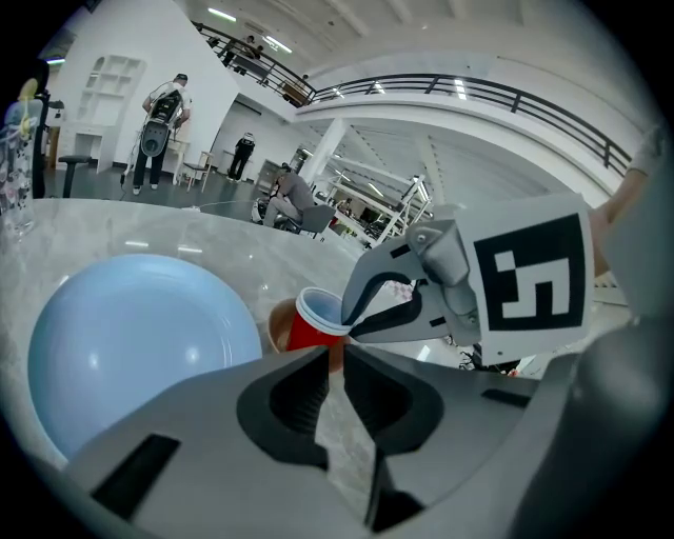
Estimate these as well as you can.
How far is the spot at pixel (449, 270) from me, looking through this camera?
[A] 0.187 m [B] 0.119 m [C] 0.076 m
C
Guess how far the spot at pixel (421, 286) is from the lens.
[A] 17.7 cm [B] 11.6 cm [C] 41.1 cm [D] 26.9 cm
B
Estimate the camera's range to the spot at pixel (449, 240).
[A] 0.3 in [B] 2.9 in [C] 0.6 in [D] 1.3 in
B
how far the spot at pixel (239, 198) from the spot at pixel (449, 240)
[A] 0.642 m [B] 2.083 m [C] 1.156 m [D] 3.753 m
D
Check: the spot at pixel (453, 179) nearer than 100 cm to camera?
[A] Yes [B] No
B
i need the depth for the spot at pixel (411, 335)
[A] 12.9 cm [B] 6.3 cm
A
